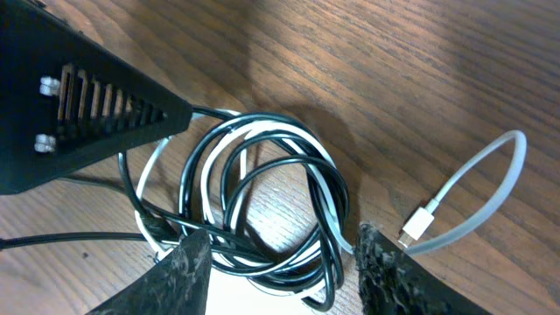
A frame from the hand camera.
sensor-to-point at [65, 168] distance	11.0 cm.
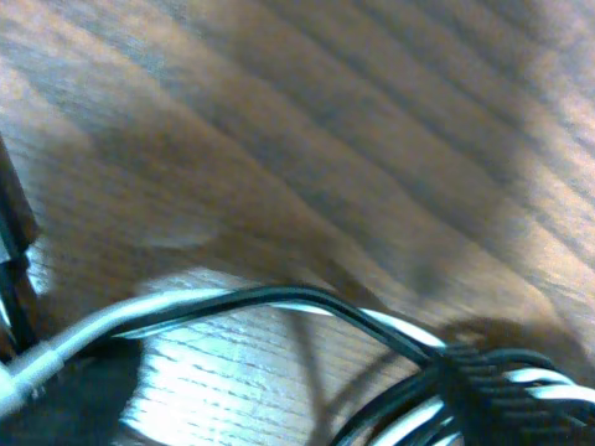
sensor-to-point at [469, 274] distance	11.4 cm.
